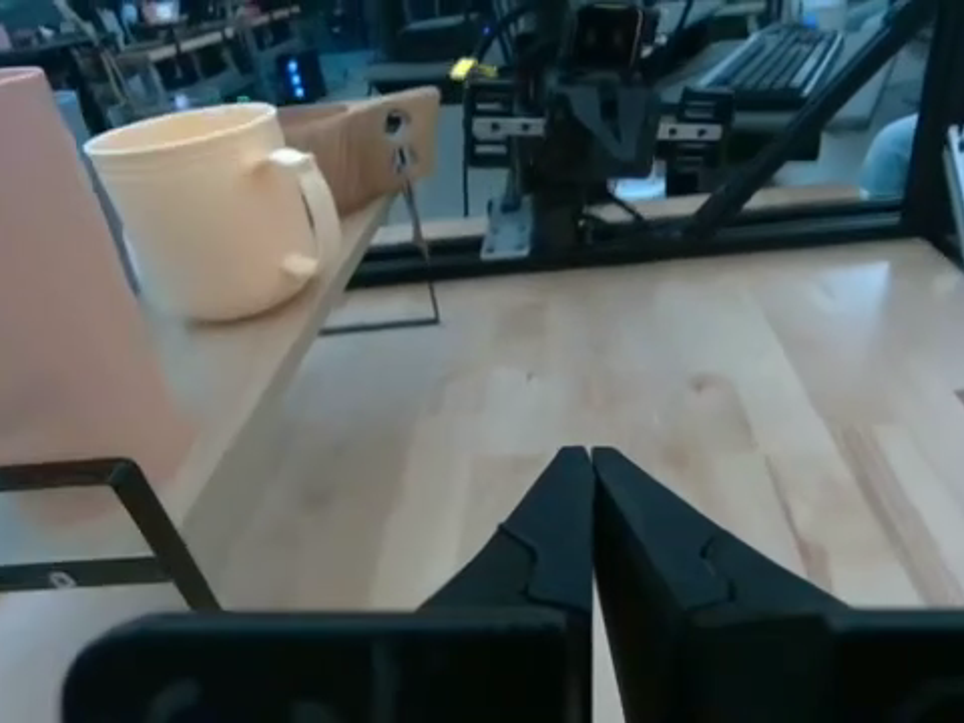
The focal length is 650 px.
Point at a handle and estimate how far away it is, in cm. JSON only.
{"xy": [296, 161], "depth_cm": 28.9}
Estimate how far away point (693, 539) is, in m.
0.072
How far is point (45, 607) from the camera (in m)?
0.385
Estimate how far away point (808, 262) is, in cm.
63.3
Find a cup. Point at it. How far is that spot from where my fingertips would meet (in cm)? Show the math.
Where the fingertips would meet: at (591, 481), depth ≈ 11.0 cm
Cup: at (215, 191), depth ≈ 28.9 cm
Ahead = object depth − fingertip depth = 28.9 − 11.0 = 17.9 cm
Right of the fingertips ≈ -15.1 cm
Down from the fingertips ≈ -9.8 cm
Distance = √(ahead² + right² + down²) = √(17.9² + (-15.1)² + (-9.8)²) = 25.4 cm
